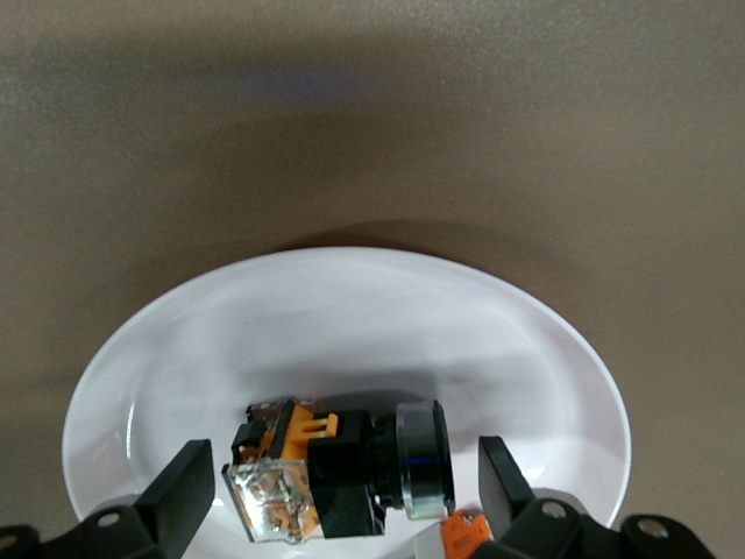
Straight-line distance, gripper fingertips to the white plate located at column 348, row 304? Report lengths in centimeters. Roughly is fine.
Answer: 6
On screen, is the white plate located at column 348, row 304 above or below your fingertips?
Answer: above
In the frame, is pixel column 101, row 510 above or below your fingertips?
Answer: below
